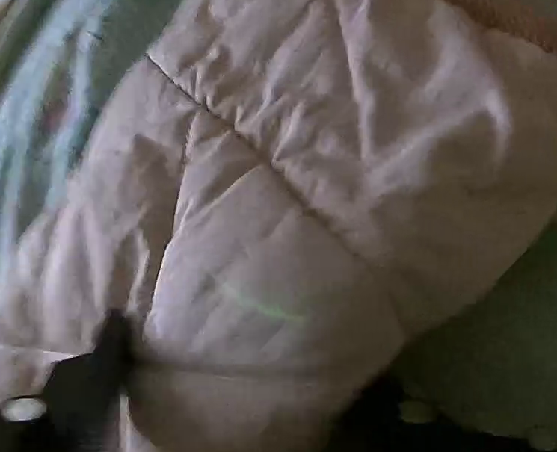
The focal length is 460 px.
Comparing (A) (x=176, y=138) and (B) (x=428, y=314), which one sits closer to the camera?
(B) (x=428, y=314)

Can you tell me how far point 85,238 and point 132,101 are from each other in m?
0.047

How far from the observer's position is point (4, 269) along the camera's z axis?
0.631 feet

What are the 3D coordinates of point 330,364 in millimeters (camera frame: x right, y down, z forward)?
(10, 26, 84)

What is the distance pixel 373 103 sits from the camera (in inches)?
3.77

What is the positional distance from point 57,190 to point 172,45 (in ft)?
0.318

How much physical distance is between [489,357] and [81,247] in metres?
0.115

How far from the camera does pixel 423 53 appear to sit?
9.5cm

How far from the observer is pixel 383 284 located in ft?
0.283

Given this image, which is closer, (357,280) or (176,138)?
(357,280)

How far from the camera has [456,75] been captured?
8.9 cm

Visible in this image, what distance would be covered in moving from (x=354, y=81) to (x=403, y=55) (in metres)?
0.013

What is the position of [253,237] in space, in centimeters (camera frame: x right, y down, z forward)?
(-0.5, 0.3, 9.7)

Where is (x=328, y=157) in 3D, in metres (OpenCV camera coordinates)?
(0.011, -0.015, 0.098)

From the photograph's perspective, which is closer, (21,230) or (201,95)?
(201,95)

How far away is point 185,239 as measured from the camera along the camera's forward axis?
10.6 centimetres

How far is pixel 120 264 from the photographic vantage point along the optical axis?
0.118 meters

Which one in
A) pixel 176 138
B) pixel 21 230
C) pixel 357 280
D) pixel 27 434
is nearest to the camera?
pixel 27 434

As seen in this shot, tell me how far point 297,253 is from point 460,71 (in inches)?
2.03

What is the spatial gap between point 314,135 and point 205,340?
5.0cm

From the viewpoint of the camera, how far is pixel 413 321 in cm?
9.0

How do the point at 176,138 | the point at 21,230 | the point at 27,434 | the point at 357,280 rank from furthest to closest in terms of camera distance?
the point at 21,230
the point at 176,138
the point at 357,280
the point at 27,434

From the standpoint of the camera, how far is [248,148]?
11.0 cm
